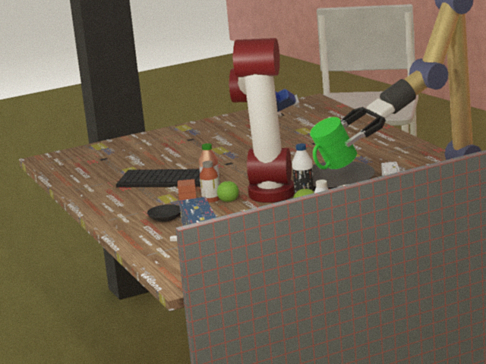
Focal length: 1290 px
Can you tell how far the keyboard near (158, 177) is from the camera?
Answer:
4.03 m
please estimate depth for the mug near (332, 144)
Answer:
3.38 m
Is the bowl near (164, 212) less than 2 m from the camera?
Answer:
no
Between the keyboard near (158, 177) and the mug near (332, 144), how far is it?
Answer:
0.83 m
Compute the depth difference, point (137, 171) minus point (435, 46).
Answer:
0.64 m
What is the distance between point (137, 171) and the bottle near (302, 169), measured point to point?
Answer:
0.63 m
